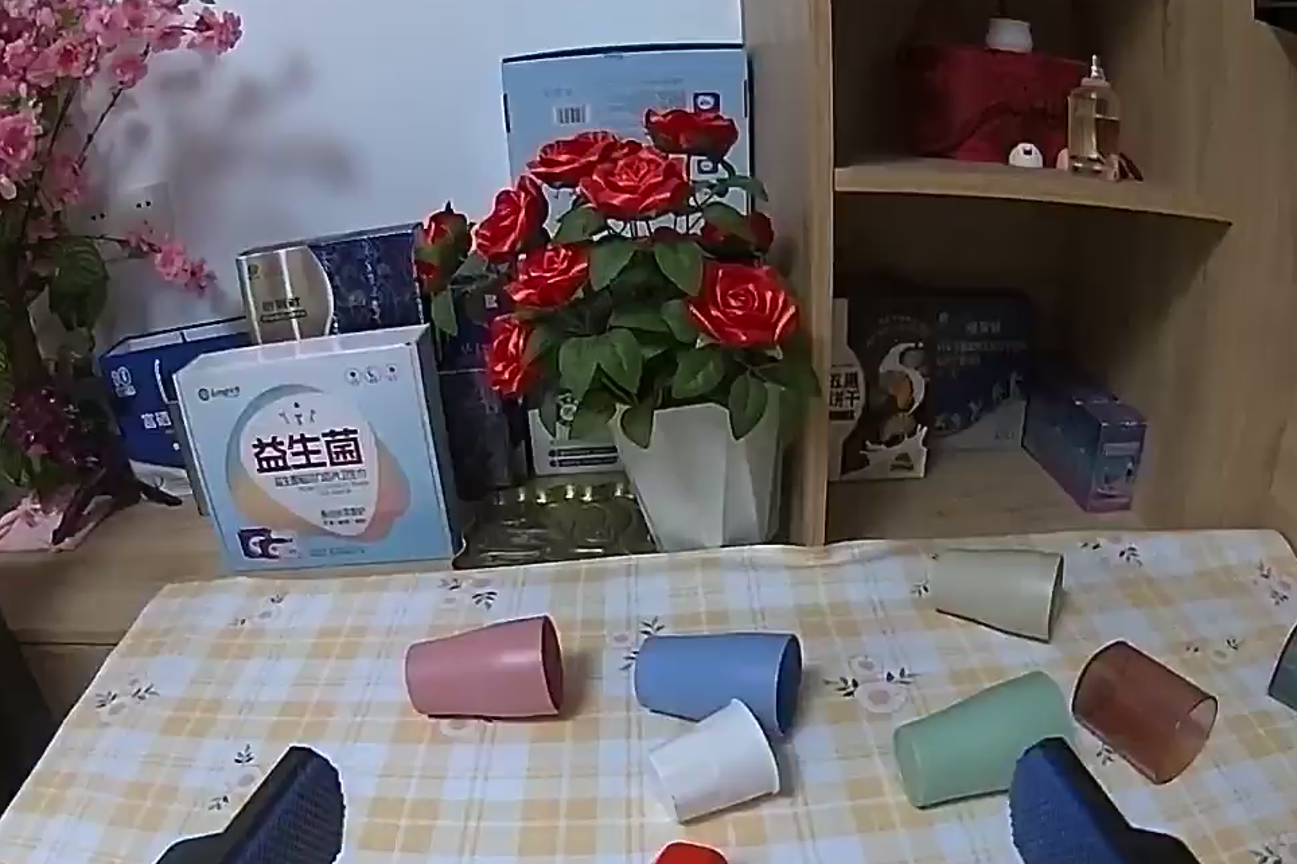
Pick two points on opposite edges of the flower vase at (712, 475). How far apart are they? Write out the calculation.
Actual size ≈ 13.3 cm
Edge pixels: (632, 483), (778, 470)
Size in the image = √((778 - 632)² + (483 - 470)²) = 147 px
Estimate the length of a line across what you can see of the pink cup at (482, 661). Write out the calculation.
Actual size ≈ 6.4 cm
Edge pixels: (478, 629), (490, 719)
Size in the image = √((490 - 478)² + (719 - 629)²) = 91 px
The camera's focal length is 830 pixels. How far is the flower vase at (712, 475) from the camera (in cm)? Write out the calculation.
Distance = focal length × actual size / size in the image = 830 × 13.3 / 147 = 75.1 cm
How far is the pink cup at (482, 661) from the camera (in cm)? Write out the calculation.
Distance = focal length × actual size / size in the image = 830 × 6.4 / 91 = 58.4 cm
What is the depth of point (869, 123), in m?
0.888
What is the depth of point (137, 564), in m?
0.862
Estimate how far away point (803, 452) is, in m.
0.718
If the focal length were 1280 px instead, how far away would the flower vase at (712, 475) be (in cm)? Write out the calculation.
Distance = focal length × actual size / size in the image = 1280 × 13.3 / 147 = 115.8 cm
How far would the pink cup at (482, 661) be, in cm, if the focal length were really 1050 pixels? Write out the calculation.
Distance = focal length × actual size / size in the image = 1050 × 6.4 / 91 = 73.8 cm
